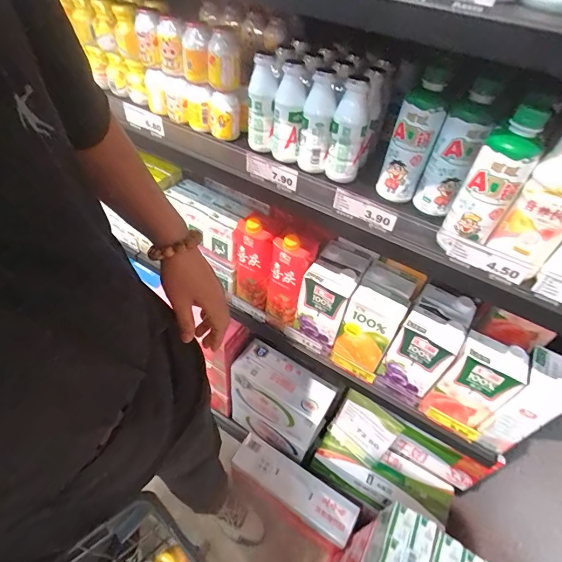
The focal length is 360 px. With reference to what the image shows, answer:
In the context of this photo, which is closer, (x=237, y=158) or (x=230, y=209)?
(x=237, y=158)

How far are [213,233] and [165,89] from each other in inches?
10.46

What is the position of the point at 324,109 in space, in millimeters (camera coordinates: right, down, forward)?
(61, -242, 502)

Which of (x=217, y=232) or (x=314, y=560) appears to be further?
(x=314, y=560)

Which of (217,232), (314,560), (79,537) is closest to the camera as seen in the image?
(79,537)

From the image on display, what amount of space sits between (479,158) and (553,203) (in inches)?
3.36

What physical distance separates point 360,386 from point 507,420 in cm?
25.4

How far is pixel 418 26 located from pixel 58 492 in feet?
1.715

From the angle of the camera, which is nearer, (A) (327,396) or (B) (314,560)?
(A) (327,396)

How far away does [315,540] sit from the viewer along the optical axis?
3.332ft

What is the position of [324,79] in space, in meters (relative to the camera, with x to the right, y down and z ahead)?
(0.060, -0.279, 0.492)

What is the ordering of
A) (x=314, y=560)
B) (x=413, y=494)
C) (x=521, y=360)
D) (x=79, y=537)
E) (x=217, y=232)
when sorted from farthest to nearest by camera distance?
(x=314, y=560) → (x=413, y=494) → (x=217, y=232) → (x=521, y=360) → (x=79, y=537)

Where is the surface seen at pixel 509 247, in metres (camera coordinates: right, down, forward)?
(0.270, -0.039, 0.420)

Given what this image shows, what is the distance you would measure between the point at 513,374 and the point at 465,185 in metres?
0.305

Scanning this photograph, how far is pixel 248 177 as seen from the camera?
567mm

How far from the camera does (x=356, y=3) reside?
15.78 inches

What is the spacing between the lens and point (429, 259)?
1.533ft

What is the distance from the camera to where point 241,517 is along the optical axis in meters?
1.021

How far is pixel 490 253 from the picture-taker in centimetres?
42.6

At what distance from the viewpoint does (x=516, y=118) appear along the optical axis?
345 millimetres

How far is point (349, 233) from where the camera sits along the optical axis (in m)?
0.516

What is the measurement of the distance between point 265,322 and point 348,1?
56.4 centimetres

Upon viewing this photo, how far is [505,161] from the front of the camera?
363mm
